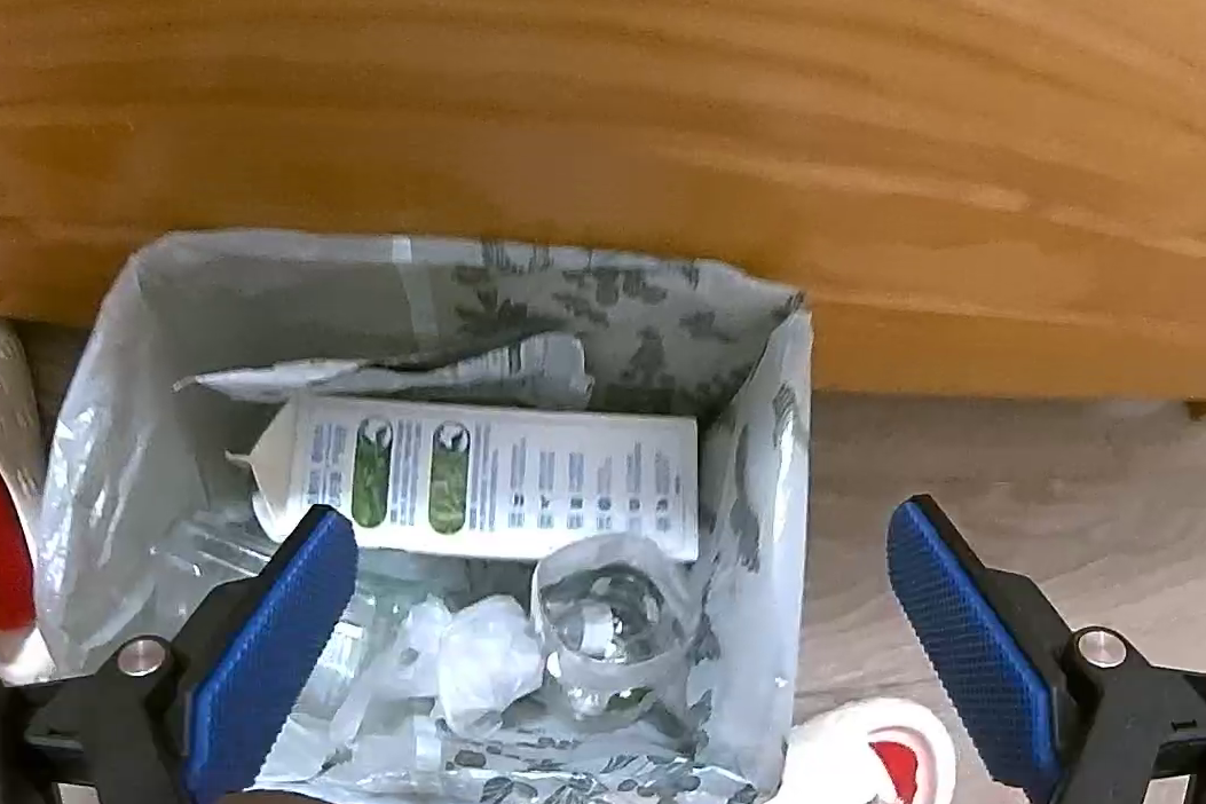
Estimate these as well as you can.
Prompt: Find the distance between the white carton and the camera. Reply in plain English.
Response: Close to 299 mm.

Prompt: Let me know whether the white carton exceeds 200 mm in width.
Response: Nope

